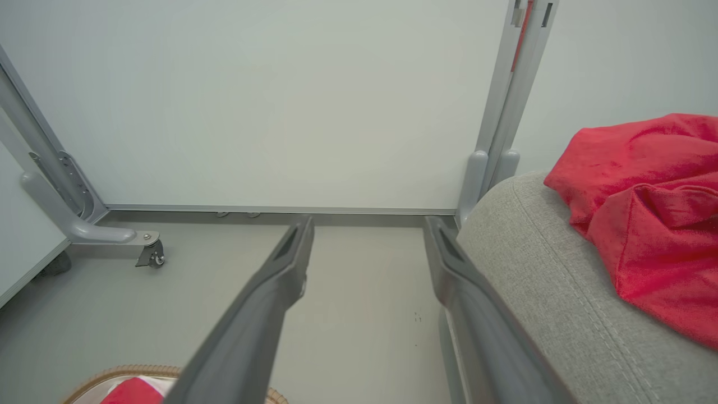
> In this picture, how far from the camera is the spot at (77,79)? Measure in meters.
0.527 meters from the camera.
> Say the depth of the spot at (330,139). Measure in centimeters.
58.5 centimeters, roughly.
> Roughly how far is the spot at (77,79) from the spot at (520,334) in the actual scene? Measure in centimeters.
The distance is about 81.2 centimeters.
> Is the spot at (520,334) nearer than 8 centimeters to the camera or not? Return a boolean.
true
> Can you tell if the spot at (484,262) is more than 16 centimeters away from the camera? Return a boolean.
true
